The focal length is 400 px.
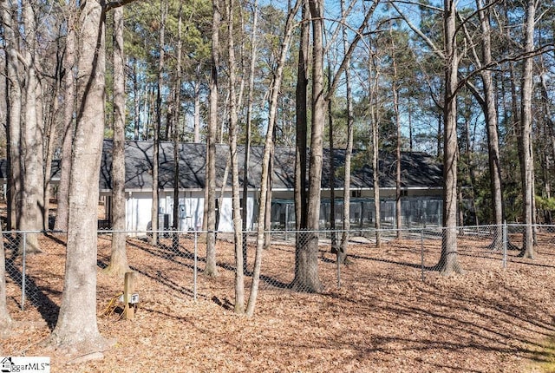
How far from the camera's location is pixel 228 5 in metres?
7.22

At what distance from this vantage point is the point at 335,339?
610 centimetres

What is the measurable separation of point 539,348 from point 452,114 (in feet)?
21.1

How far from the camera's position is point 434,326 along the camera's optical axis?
6.84 meters

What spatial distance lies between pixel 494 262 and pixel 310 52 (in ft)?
28.4

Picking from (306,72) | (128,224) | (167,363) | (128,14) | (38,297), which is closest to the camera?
(167,363)

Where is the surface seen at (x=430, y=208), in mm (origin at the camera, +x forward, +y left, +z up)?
(25922, -9834, -1421)

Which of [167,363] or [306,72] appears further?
[306,72]

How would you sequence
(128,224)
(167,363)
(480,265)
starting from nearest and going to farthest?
1. (167,363)
2. (480,265)
3. (128,224)

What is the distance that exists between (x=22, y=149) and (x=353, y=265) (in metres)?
11.8

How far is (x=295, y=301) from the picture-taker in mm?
8039

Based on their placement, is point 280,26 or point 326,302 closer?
point 326,302

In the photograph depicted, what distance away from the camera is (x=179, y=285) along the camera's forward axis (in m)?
8.85

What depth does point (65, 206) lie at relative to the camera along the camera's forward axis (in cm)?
1383

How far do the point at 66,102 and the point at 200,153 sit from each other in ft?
34.7

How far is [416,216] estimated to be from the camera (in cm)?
2544

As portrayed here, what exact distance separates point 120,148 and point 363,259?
845 centimetres

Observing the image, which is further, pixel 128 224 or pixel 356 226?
pixel 356 226

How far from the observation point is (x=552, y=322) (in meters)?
7.48

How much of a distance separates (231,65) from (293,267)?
668 centimetres

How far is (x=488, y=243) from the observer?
17.5 m

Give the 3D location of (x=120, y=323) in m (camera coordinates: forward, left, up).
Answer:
(6.11, 2.38, -2.07)

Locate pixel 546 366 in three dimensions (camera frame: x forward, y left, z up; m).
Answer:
(5.64, -3.76, -2.52)
